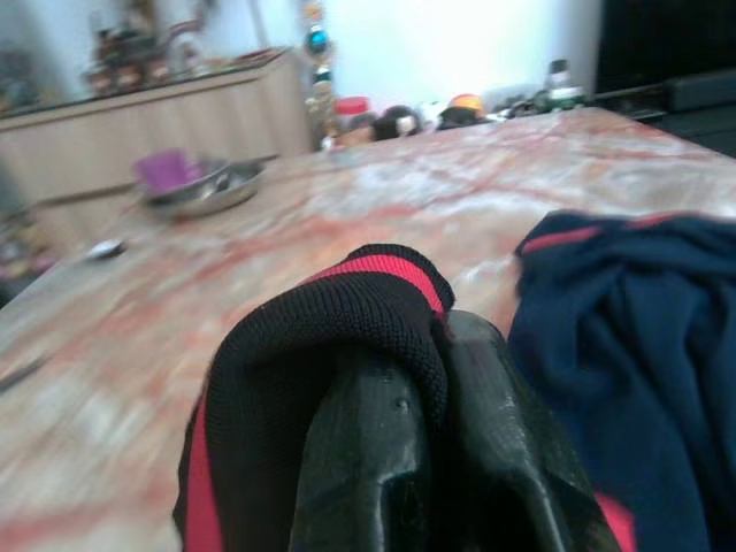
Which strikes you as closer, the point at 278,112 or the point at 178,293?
the point at 178,293

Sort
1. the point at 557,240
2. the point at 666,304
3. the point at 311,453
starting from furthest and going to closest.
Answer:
the point at 557,240
the point at 666,304
the point at 311,453

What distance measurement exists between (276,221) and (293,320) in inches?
21.47

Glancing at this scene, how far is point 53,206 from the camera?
964mm

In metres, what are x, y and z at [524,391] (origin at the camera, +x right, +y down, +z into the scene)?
(0.021, 0.016, 0.065)

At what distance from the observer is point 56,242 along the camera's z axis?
1.005 meters

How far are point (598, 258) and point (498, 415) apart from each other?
278mm

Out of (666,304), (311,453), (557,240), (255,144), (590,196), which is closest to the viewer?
(311,453)

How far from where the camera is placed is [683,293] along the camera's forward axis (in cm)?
26.7

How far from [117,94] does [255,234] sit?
1.755 feet

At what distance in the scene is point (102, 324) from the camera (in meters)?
0.449

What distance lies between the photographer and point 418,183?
0.635 meters

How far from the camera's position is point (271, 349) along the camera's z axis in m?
0.076

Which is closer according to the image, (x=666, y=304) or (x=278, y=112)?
(x=666, y=304)

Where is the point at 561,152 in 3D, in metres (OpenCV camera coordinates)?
(0.269, -0.175, 0.661)

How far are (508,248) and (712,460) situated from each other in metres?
0.265

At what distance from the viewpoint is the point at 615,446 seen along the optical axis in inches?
8.36

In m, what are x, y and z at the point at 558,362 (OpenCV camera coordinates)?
(0.104, 0.049, 0.260)

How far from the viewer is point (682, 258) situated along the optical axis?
0.293 meters

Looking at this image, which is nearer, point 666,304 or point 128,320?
point 666,304

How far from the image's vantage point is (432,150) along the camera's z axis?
782mm

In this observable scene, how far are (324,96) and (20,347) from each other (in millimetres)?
1051

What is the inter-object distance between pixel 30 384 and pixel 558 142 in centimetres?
71.9
